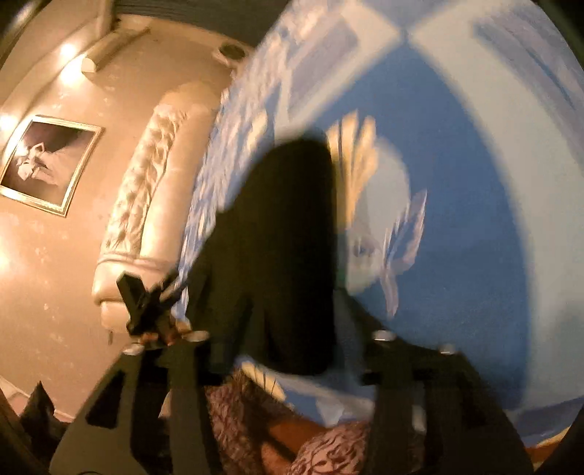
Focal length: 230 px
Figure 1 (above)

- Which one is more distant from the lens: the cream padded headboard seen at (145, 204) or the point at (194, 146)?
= point at (194, 146)
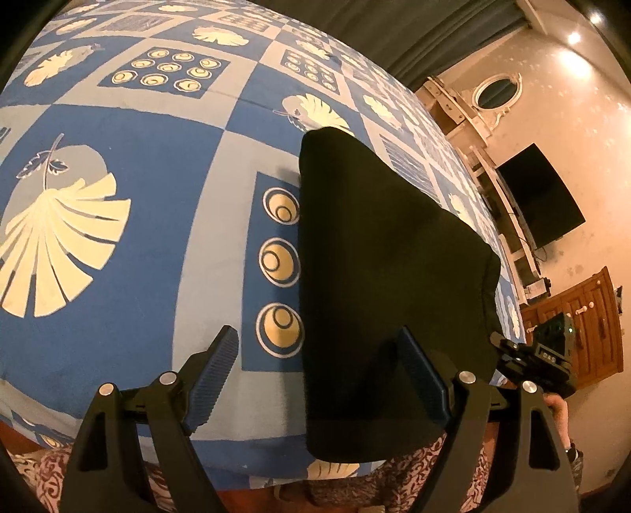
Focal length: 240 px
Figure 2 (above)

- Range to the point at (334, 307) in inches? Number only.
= 5.2
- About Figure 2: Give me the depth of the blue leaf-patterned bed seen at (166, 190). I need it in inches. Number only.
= 5.5
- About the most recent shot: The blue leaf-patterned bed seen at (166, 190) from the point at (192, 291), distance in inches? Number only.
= 3.0
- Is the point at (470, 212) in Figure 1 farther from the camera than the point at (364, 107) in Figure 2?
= No
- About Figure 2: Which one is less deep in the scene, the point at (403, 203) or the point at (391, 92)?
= point at (403, 203)
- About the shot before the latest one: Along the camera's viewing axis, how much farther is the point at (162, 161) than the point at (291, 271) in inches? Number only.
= 46.8
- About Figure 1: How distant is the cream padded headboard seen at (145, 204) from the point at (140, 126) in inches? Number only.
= 36.6
